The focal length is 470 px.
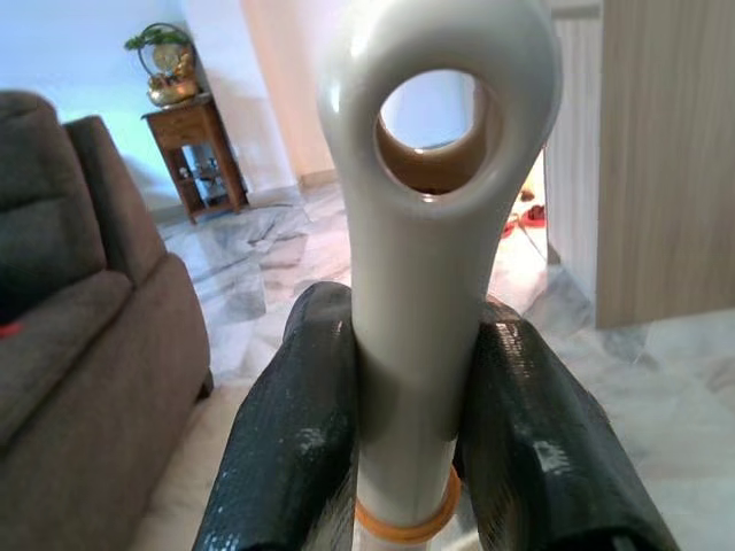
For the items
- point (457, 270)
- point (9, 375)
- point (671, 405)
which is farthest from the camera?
point (671, 405)

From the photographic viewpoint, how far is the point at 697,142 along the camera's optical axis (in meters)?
1.023

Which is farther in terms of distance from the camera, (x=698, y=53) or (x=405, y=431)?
(x=698, y=53)

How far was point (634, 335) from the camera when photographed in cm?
123.8

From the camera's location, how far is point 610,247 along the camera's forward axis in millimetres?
1159

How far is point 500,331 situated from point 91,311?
3.319 ft

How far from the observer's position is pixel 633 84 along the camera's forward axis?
964 mm

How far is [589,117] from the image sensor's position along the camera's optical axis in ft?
3.575

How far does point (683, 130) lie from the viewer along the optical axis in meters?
1.009

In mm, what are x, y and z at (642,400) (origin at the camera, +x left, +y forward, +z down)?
(-606, 1051, 286)

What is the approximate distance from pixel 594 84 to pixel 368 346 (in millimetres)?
1157

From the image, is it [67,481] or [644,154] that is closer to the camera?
[67,481]

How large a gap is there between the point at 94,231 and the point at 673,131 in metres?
1.265

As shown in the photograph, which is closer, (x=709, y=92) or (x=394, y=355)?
(x=394, y=355)

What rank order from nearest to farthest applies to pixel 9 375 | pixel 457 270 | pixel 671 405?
pixel 457 270 → pixel 9 375 → pixel 671 405

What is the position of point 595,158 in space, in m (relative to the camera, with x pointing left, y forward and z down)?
(-0.516, 1.086, -0.265)

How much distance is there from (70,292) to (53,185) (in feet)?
0.714

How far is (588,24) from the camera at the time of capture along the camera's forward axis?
1.021 meters

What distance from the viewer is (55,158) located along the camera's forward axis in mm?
937

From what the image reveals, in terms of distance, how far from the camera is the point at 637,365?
1.146 metres

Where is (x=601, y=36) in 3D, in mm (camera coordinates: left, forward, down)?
(-465, 954, -484)

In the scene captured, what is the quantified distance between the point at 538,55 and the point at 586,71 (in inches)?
46.10

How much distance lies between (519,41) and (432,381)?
0.175 ft
